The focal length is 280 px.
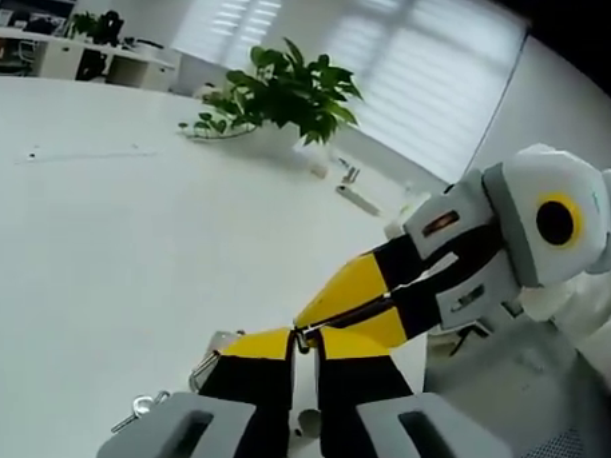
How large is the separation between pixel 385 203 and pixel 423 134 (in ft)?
4.694

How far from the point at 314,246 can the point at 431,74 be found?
7.355 feet

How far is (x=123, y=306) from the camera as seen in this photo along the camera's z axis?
20.2 centimetres

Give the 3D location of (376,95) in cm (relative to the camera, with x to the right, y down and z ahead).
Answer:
(61.5, -113.4, 218.1)

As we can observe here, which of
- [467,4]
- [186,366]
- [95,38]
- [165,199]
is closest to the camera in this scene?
[186,366]

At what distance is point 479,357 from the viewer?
26.4 centimetres

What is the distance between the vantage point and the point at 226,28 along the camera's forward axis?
8.760 feet

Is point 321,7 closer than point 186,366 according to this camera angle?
No

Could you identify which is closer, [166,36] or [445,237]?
[445,237]

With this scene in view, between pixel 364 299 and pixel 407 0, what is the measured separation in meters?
2.880

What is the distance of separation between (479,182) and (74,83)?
3.467 ft

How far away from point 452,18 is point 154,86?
3.046 meters

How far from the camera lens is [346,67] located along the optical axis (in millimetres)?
2230

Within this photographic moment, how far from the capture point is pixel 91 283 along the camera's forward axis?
197 millimetres

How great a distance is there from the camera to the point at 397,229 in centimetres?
14.1

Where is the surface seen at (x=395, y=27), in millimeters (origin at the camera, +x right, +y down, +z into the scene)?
(821, -1786, 1973)

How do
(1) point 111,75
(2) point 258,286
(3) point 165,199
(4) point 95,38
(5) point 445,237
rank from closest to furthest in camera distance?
(5) point 445,237, (2) point 258,286, (3) point 165,199, (4) point 95,38, (1) point 111,75

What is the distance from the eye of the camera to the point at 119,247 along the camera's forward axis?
0.826 feet

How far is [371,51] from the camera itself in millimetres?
2115

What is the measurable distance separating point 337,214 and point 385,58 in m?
2.111

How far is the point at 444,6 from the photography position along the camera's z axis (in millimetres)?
1728

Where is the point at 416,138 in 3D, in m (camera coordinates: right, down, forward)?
(0.921, -0.735, 2.124)

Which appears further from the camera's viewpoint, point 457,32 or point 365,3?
point 365,3
